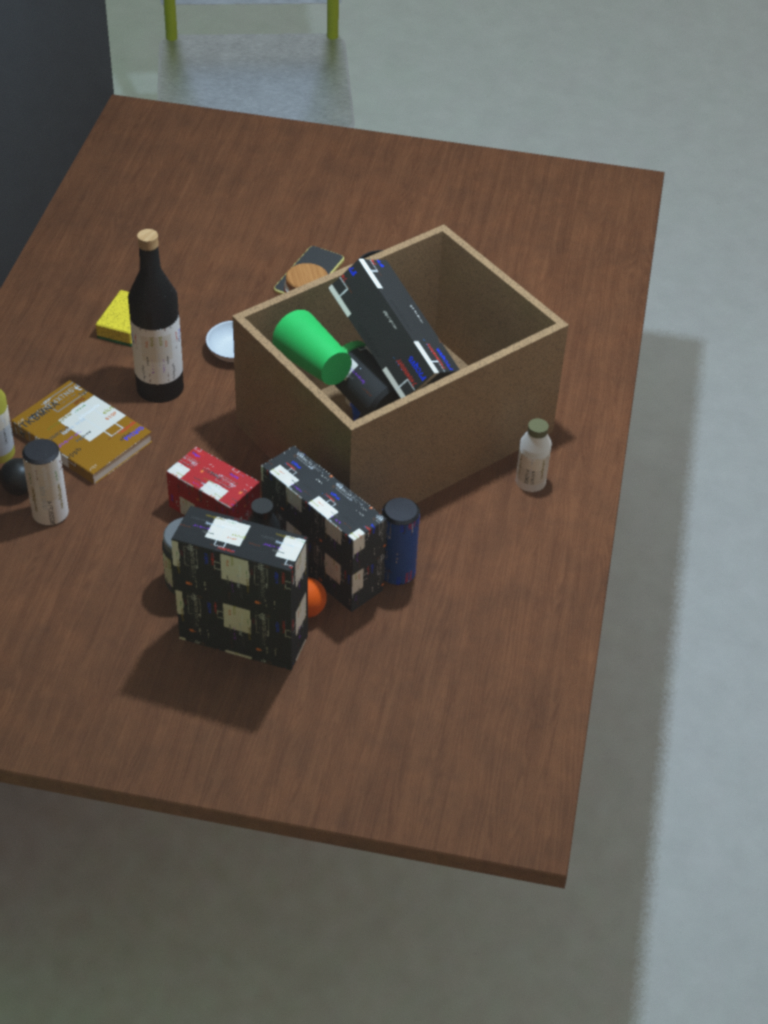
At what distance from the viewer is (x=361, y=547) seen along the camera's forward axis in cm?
228.5

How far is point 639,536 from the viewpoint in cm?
350.0

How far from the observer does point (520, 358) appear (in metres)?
2.46

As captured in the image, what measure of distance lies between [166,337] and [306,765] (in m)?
0.75

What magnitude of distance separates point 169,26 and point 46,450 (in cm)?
184.4

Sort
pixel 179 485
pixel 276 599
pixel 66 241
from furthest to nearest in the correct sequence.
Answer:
1. pixel 66 241
2. pixel 179 485
3. pixel 276 599

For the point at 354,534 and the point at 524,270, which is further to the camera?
the point at 524,270

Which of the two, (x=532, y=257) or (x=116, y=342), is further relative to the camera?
(x=532, y=257)

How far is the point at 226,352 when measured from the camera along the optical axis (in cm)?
274.2

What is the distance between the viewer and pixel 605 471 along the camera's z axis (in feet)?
8.48

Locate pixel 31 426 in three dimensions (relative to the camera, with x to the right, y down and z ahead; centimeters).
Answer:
(-54.5, -13.2, 257.8)

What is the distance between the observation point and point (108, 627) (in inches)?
91.90

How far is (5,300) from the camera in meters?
2.82

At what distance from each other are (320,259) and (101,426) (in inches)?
21.98

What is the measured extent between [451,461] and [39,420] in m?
0.64

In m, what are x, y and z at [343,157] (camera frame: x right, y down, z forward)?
(-0.076, -0.669, 3.147)

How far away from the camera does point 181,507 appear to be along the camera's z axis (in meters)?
2.48
